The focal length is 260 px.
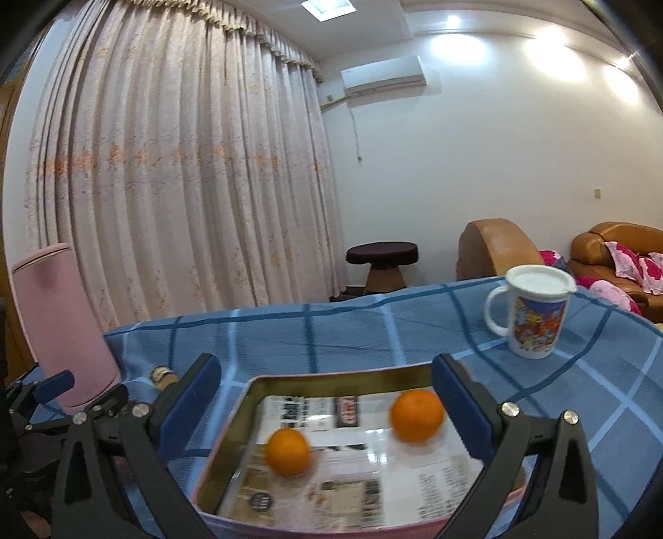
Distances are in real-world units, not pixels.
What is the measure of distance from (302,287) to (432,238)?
1.331 m

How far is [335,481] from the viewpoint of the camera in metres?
0.149

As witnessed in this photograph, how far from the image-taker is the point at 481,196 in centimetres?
191.1

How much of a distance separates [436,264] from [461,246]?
0.615 meters

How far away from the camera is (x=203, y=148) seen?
1.148 metres

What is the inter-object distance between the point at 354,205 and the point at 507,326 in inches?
94.94

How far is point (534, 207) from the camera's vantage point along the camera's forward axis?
5.469ft

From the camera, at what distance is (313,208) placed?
2148 mm

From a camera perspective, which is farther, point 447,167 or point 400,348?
point 447,167

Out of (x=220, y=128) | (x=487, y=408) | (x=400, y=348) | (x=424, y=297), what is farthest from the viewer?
(x=220, y=128)

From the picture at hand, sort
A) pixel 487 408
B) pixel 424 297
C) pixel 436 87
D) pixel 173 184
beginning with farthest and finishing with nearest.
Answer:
pixel 436 87, pixel 173 184, pixel 424 297, pixel 487 408

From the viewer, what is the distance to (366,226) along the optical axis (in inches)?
100.03

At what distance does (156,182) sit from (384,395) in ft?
4.221

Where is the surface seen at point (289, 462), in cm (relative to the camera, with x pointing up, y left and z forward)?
(-13.0, 2.5, 15.0)

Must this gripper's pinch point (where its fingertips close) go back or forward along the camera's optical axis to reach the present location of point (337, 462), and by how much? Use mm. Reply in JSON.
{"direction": "forward", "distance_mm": 38}

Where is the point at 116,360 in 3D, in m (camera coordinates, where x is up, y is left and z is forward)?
(-0.128, 0.348, 0.307)

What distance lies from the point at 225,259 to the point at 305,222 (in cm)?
93.7

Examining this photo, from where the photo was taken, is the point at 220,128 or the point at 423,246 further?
the point at 423,246

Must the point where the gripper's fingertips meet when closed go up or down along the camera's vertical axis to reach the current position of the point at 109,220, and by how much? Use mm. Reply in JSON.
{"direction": "up", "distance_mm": 298}

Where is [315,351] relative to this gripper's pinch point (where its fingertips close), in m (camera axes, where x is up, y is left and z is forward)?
(-0.048, 0.012, 0.182)

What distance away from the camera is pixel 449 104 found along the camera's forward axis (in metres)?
1.710

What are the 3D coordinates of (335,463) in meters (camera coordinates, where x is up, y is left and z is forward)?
(-0.143, -0.009, 0.167)

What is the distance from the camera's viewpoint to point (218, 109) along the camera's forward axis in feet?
3.648

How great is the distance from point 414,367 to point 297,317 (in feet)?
0.568

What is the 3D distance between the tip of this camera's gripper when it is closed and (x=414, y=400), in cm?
10.5

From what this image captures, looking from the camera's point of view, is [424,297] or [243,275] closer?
[424,297]

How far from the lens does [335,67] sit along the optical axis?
2.009 metres
